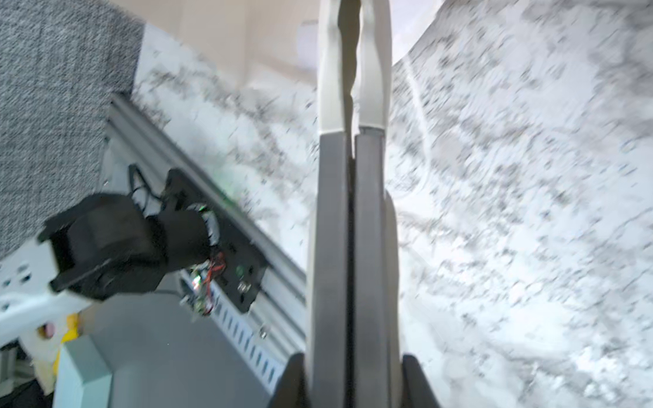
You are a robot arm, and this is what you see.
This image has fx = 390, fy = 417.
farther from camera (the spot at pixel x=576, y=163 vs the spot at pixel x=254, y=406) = spot at pixel x=254, y=406
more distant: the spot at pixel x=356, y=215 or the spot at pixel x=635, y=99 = spot at pixel x=635, y=99
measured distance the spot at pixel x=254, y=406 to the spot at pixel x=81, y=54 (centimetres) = 51
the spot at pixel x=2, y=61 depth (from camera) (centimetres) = 53
